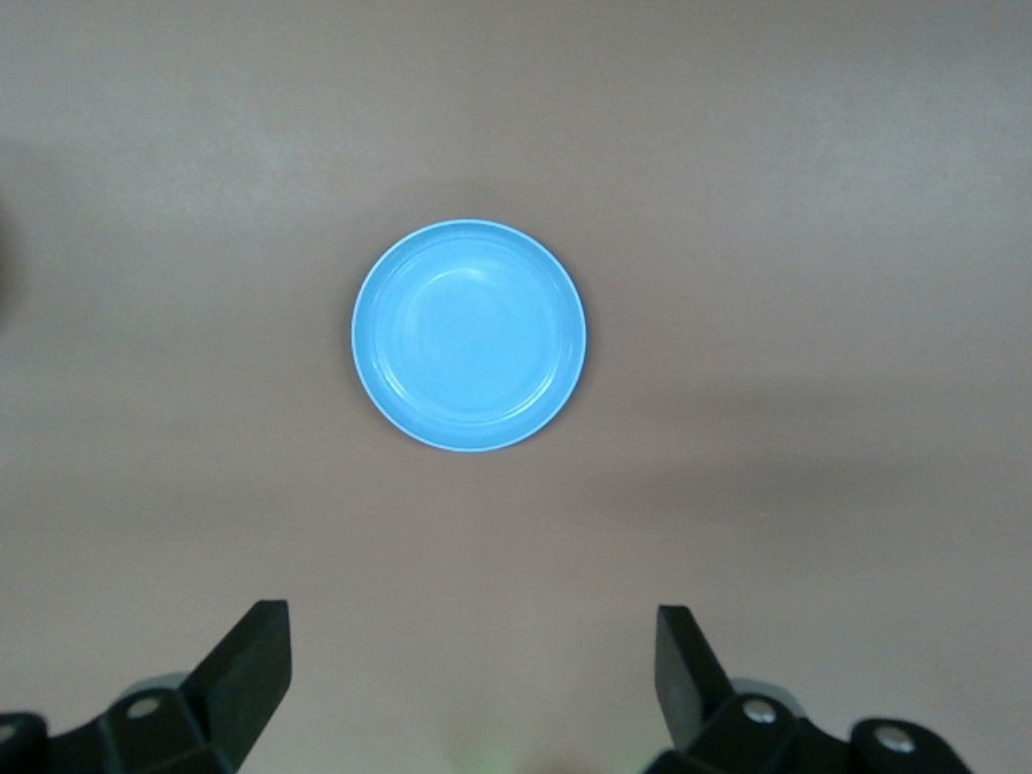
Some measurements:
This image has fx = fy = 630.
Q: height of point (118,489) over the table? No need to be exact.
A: 0 millimeters
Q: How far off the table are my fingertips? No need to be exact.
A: 400 millimeters
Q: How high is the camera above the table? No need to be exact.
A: 551 millimeters
